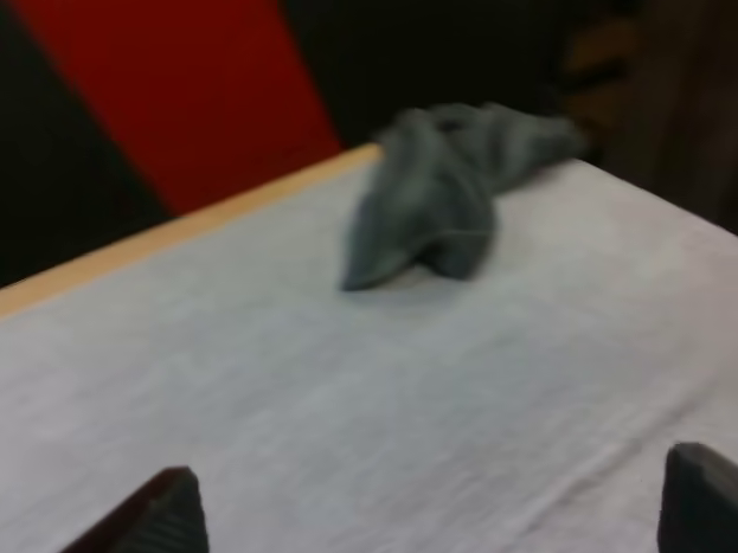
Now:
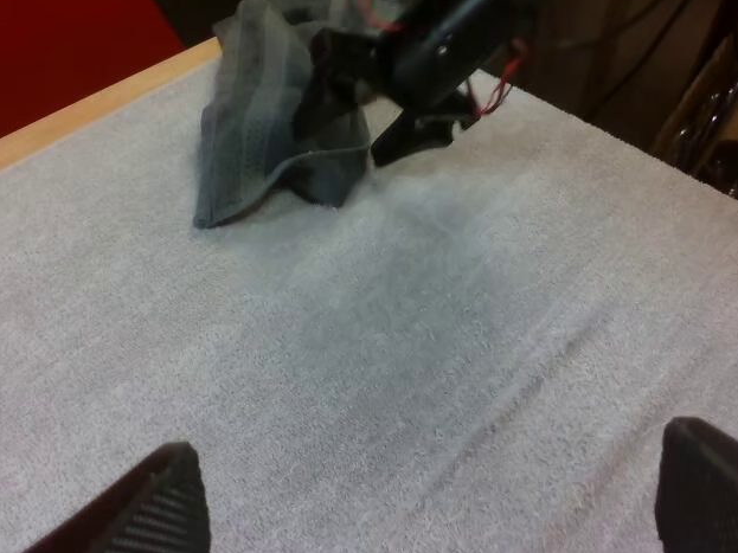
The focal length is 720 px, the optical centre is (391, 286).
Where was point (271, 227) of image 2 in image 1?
[404, 294]
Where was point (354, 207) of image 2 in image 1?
[478, 282]
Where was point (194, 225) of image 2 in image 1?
[340, 288]
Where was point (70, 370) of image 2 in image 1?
[228, 394]
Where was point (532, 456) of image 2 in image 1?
[626, 511]
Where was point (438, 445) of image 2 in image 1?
[537, 491]
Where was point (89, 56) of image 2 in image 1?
[270, 156]
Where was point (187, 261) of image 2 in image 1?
[331, 316]
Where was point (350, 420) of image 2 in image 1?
[457, 460]
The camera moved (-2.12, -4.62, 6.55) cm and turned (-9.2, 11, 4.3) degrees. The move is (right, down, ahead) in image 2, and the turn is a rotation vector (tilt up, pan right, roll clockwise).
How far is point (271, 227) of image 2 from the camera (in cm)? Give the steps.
In image 1: (404, 294)
Lens distortion: small
With the camera's turn undone = (404, 294) rotated by (9.2, -11, -4.3) degrees = (260, 181)
Disparity in y = 181 - 227 = -46 px
Pixels from centre = 181 - 286 = -105 px
Depth = (focal length × move down - pixels from centre × move ahead) / disparity = (720 × (-4.62) - (-105) × 6.55) / (-46) = (-3326.4 - (-687.75)) / (-46) = -2638.65 / (-46) = 57.4 cm
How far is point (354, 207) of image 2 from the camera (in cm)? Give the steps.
In image 1: (478, 282)
Lens distortion: small
With the camera's turn undone = (478, 282) rotated by (9.2, -11, -4.3) degrees = (334, 164)
Disparity in y = 164 - 207 = -43 px
Pixels from centre = 164 - 286 = -122 px
Depth = (focal length × move down - pixels from centre × move ahead) / disparity = (720 × (-4.62) - (-122) × 6.55) / (-43) = (-3326.4 - (-799.1)) / (-43) = -2527.3 / (-43) = 58.8 cm
